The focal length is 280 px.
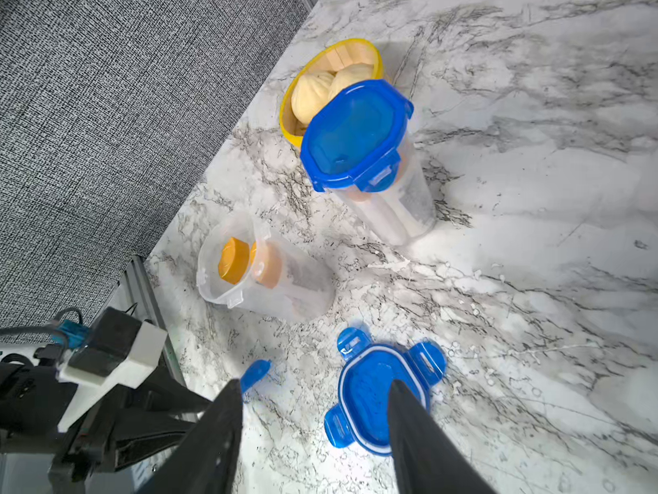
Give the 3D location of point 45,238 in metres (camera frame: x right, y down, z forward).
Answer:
(-0.594, -0.016, 0.546)

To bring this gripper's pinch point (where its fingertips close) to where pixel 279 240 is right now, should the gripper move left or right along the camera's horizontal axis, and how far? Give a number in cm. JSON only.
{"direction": "left", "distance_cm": 4.3}

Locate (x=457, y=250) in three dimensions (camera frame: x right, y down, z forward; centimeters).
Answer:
(12.7, 0.2, 28.2)

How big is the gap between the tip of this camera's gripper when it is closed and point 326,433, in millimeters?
219

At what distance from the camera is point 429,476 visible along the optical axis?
0.07m

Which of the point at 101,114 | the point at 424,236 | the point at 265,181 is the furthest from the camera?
the point at 101,114

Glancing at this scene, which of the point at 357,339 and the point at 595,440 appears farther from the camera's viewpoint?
the point at 357,339

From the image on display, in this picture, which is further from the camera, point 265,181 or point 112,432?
point 265,181

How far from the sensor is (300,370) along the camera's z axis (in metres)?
0.33

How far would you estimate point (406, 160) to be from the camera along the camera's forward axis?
208mm

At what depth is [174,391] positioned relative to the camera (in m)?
0.26

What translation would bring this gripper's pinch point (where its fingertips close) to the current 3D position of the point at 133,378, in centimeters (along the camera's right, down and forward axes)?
(-13.3, 3.7, 9.2)

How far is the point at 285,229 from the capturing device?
423 mm

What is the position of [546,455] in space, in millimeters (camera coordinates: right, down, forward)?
(152, 136, 204)

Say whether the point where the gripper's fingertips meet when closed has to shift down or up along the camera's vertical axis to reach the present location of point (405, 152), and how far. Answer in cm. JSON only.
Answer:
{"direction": "up", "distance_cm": 11.2}

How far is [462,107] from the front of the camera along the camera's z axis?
0.34m

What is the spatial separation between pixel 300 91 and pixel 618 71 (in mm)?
347

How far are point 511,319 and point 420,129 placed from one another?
9.22 inches

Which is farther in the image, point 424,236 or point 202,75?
point 202,75

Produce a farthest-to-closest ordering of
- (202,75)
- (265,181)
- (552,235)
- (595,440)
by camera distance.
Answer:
(202,75)
(265,181)
(552,235)
(595,440)

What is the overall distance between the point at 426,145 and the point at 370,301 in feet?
0.63

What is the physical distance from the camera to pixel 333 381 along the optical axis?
299mm

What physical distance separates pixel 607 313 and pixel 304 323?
0.27 m

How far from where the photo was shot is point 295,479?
28.4cm

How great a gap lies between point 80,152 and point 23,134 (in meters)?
0.08

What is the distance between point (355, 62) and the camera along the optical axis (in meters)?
0.41

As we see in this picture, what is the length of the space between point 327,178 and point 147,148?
1.935 feet
